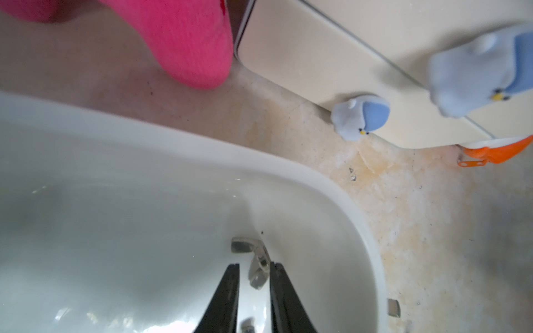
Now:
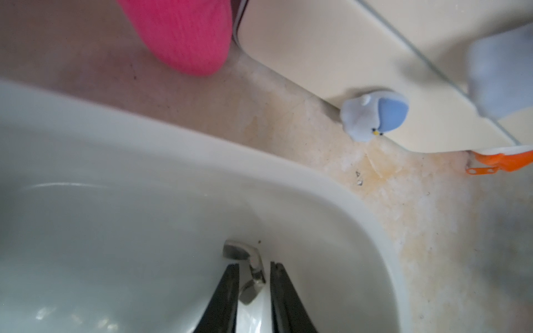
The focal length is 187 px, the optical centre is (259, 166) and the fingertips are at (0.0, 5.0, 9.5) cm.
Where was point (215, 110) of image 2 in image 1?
[219, 118]
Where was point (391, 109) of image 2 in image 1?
[374, 111]
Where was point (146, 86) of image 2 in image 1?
[160, 99]
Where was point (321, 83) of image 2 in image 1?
[313, 89]
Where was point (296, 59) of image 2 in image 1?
[290, 69]
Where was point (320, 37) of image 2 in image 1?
[308, 52]
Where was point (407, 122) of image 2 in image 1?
[390, 122]
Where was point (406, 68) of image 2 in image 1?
[384, 76]
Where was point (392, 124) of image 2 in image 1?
[376, 124]
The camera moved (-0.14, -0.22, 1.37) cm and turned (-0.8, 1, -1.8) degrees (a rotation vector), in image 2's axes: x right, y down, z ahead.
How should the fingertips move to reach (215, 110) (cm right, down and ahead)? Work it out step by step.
Same point in image 1: (219, 118)
Lens distortion: small
Corrected for the turn = (219, 118) rotated by (0.8, -1, 1.8) degrees = (217, 114)
Shift in y = 114 - 110 = 4 px, too small to triangulate
Estimated depth ≈ 10.2 cm
Right of the camera ≈ -2.4 cm
Down from the camera ≈ -2.9 cm
Offset = (right, down, depth) - fingertips = (-2.4, -2.9, 10.2) - (0.0, 5.0, 9.5) = (-2.4, -7.9, 0.7) cm
Between the fingers? no
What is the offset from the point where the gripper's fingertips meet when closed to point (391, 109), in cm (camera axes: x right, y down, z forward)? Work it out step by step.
Same point in image 1: (374, 111)
Lens distortion: small
Corrected for the turn = (374, 111) rotated by (0.8, -1, 1.8) degrees = (372, 112)
Shift in x = 372 - 391 = -19 px
Pixels from centre = 372 - 259 = 113 px
Depth = (focal length × move right - pixels from centre × move ahead) / shift = (187 × (-0.14) - 113 × 1.37) / (-19) = (-26.18 - 154.81) / (-19) = -180.99 / (-19) = 9.5 cm
Right of the camera = (x - centre x) × depth / focal length = (391 - 259) × 9.5 / 187 = 6.7 cm
Down from the camera = (y - centre y) × depth / focal length = (109 - 166) × 9.5 / 187 = -2.9 cm
Offset = (right, down, depth) - fingertips = (6.7, -2.9, 9.5) - (0.0, 5.0, 9.5) = (6.7, -7.9, 0.0) cm
Between the fingers? no
